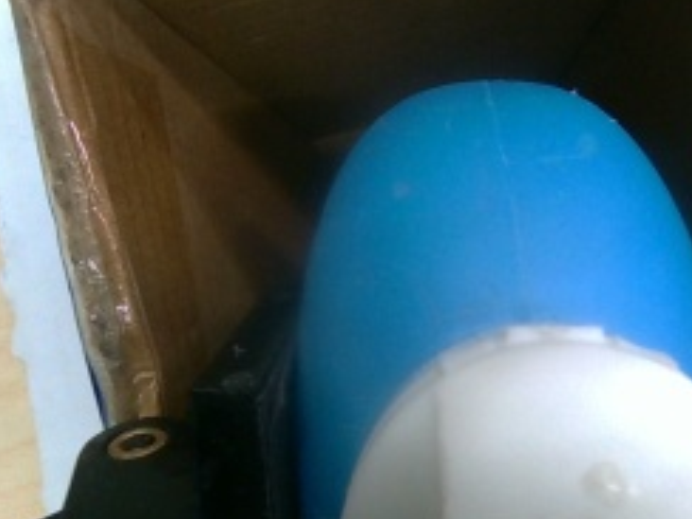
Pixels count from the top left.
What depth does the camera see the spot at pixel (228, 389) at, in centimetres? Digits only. 7.1
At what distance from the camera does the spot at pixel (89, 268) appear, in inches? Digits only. 3.1
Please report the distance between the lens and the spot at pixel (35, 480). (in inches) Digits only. 10.6
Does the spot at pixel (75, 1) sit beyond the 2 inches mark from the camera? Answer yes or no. yes
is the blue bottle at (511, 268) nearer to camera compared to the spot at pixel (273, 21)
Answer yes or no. yes
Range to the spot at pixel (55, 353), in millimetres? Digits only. 261
